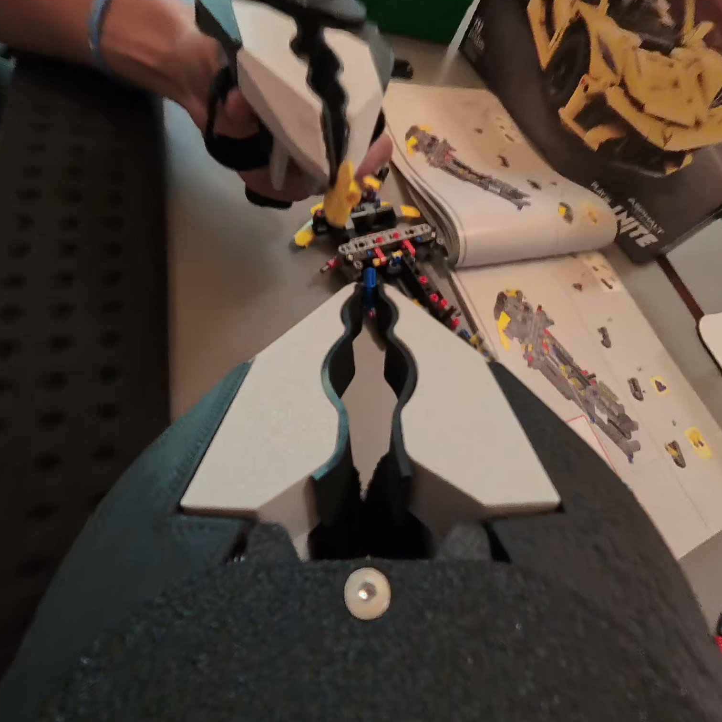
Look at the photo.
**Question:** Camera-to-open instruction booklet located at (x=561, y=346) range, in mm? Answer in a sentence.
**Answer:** The camera is 326 millimeters from the open instruction booklet located at (x=561, y=346).

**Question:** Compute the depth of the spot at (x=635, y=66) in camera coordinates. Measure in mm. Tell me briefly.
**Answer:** 337 millimeters.

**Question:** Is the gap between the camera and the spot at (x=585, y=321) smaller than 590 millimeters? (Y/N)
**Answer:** Y

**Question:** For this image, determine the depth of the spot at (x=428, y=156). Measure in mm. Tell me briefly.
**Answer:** Somewhere near 383 millimeters.

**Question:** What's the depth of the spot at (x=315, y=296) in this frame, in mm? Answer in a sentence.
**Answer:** It's 290 millimeters away.

